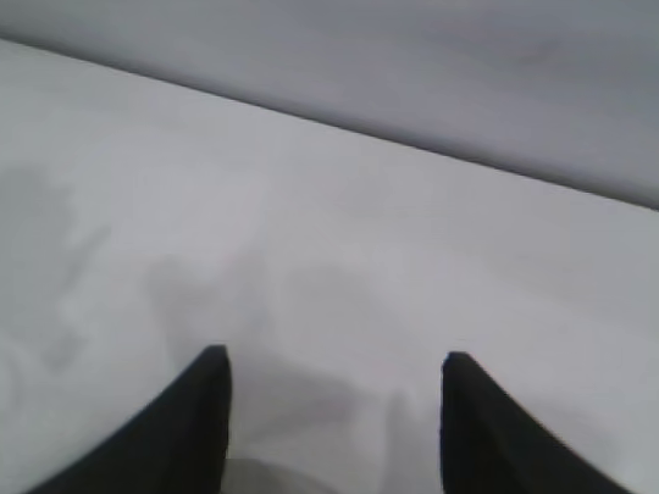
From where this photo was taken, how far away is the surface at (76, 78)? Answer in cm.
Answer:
54.6cm
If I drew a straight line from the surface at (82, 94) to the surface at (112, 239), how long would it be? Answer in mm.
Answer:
156mm
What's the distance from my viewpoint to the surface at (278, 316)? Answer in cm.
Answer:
39.4cm
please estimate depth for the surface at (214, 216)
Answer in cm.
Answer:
44.1cm
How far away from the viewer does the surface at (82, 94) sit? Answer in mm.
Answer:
535mm
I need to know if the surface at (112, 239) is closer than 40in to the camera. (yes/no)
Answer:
yes
